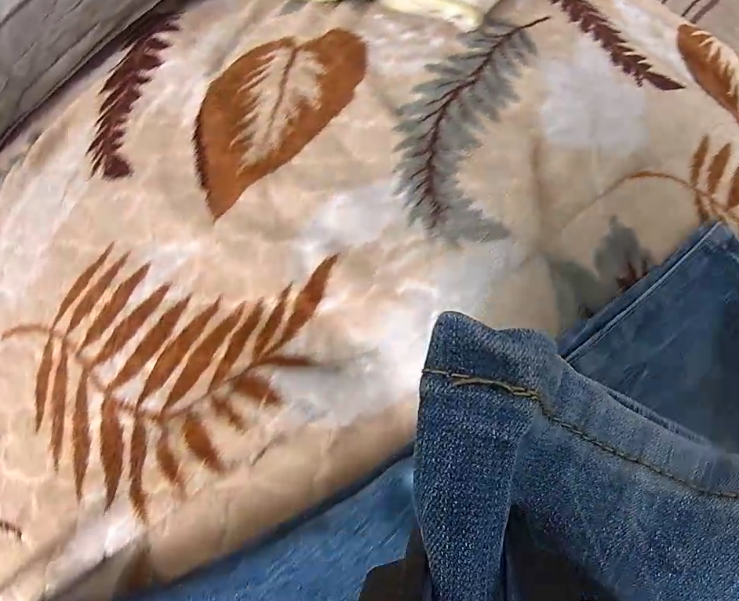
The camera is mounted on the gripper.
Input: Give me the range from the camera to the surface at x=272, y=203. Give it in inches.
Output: 9 in
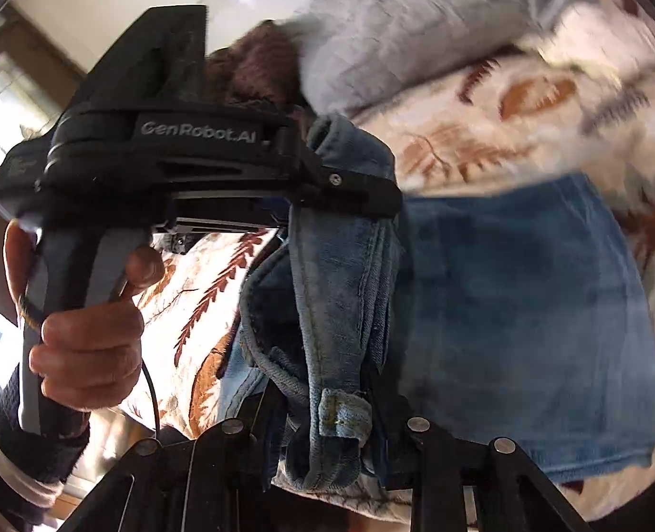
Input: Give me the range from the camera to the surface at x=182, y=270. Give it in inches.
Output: 19 in
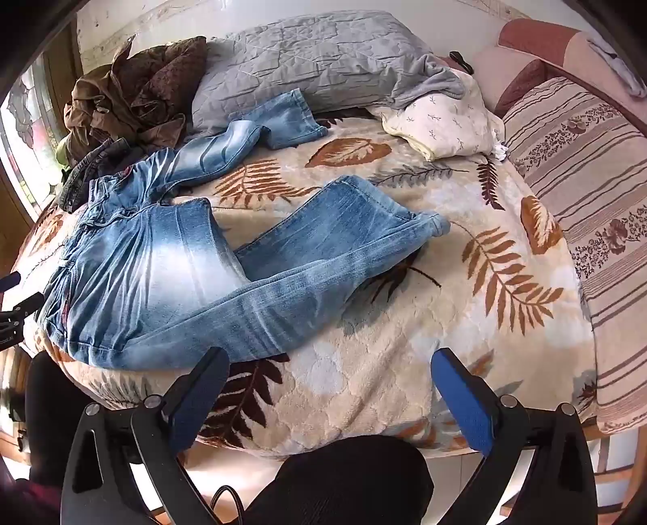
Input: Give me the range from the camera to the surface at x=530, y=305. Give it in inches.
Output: 9 in
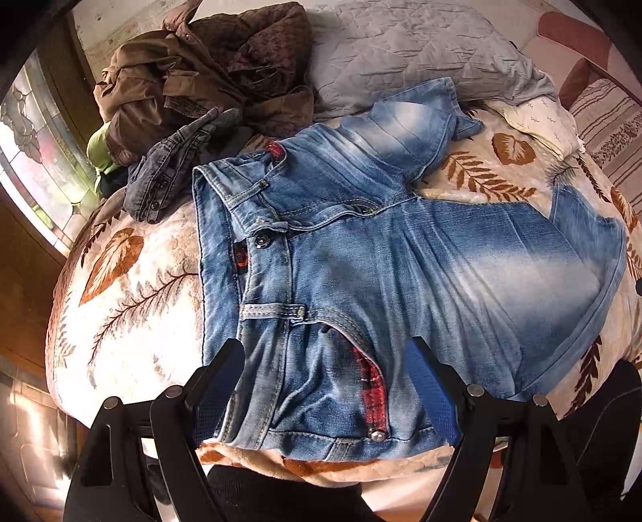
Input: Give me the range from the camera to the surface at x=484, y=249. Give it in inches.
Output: 8 in
